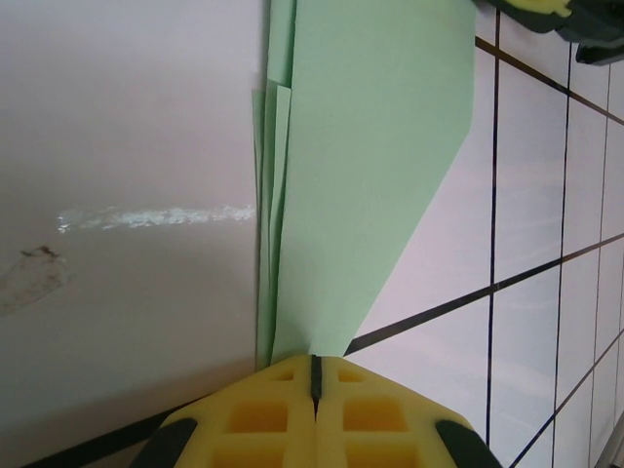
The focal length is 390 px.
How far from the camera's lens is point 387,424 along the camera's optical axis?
0.073 metres

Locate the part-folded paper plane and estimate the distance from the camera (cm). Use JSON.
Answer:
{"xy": [361, 146], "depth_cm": 10.7}

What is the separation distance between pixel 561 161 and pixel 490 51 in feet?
0.347

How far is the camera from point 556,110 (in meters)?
0.212

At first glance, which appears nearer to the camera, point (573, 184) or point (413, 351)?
point (413, 351)

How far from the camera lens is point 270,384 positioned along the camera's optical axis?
0.076 m

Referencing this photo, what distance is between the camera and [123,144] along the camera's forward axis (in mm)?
66

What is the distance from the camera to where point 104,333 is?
66mm

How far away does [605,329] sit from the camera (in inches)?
13.19

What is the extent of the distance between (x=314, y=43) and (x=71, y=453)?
3.81 inches

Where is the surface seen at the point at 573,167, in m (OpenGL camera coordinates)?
(0.167, 0.044, -0.241)

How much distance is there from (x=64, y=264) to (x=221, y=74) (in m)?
0.046

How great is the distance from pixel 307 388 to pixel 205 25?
2.88 inches

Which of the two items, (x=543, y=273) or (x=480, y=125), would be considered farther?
(x=543, y=273)

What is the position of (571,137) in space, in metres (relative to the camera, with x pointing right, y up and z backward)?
(0.161, 0.060, -0.235)

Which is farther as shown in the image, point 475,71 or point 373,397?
point 475,71

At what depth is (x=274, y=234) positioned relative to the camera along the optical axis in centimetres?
8.9

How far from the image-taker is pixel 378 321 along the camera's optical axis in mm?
117
